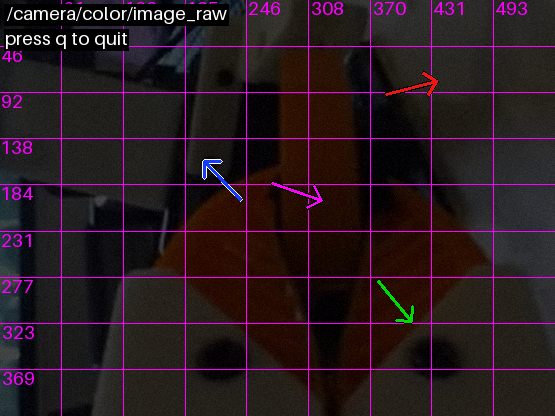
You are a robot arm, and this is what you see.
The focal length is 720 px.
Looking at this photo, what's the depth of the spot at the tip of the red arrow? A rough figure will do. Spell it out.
Forty-eight centimetres.
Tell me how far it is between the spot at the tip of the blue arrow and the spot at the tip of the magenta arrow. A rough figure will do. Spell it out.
Fifteen centimetres.
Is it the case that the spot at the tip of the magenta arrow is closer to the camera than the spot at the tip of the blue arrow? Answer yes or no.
Yes.
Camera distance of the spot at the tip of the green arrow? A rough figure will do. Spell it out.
Fifteen centimetres.
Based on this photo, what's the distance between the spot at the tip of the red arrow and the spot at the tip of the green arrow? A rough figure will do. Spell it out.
Thirty-six centimetres.
